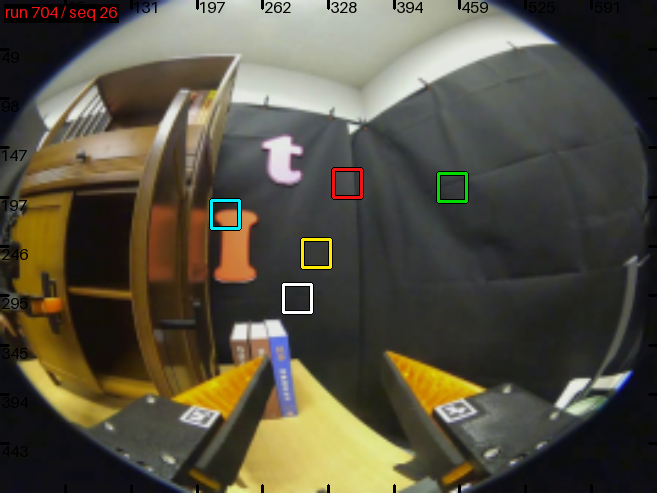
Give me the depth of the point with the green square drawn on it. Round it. Roughly 0.71 m.
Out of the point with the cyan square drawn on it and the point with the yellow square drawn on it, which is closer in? The nearer one is the point with the cyan square drawn on it.
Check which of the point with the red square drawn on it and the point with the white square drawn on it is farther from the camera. The farther one is the point with the red square drawn on it.
